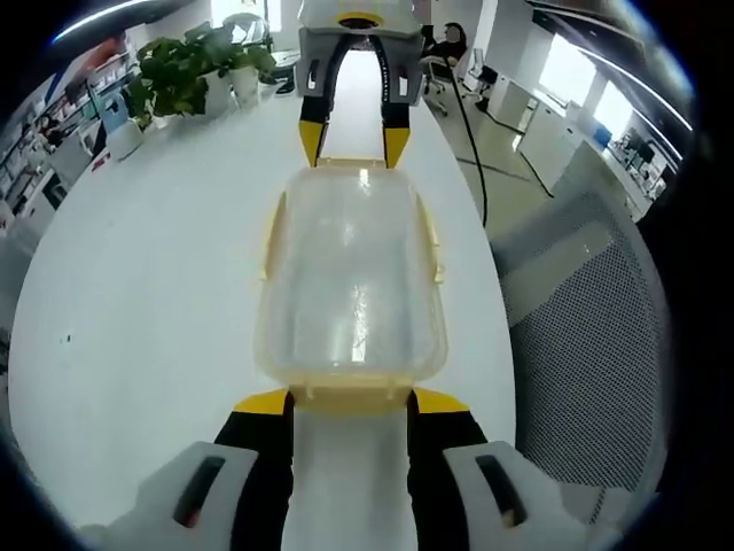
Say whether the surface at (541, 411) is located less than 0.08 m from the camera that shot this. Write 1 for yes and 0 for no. 0
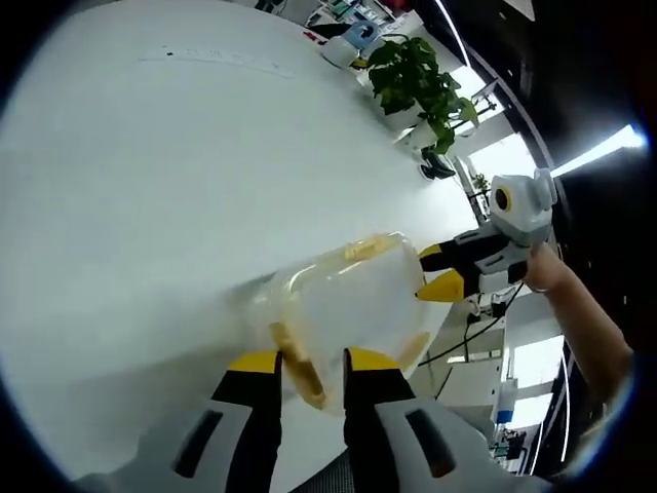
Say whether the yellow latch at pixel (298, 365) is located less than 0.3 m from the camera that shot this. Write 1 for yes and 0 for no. 1
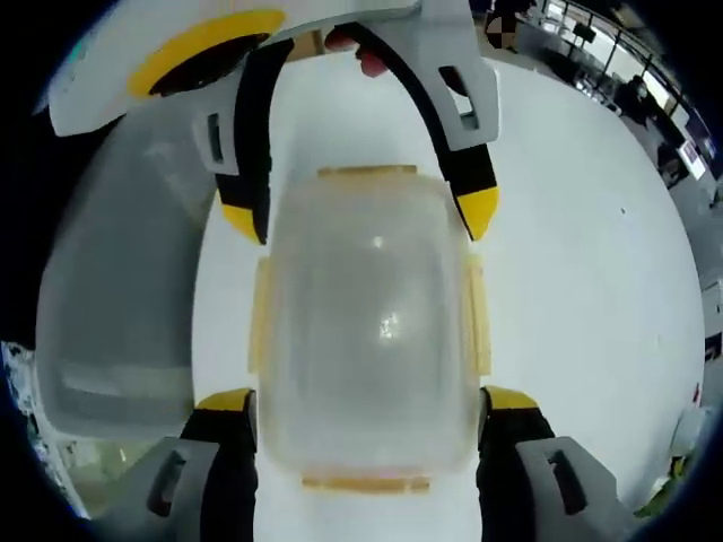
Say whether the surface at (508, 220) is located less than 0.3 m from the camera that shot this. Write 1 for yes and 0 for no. 1
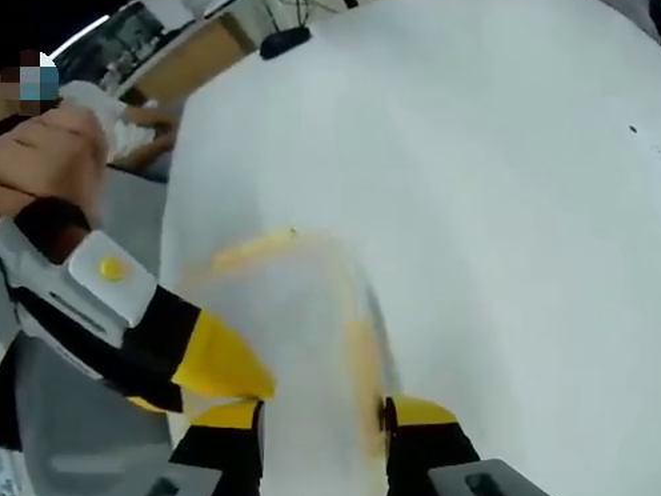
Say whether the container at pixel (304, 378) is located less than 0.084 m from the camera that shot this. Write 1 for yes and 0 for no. 0
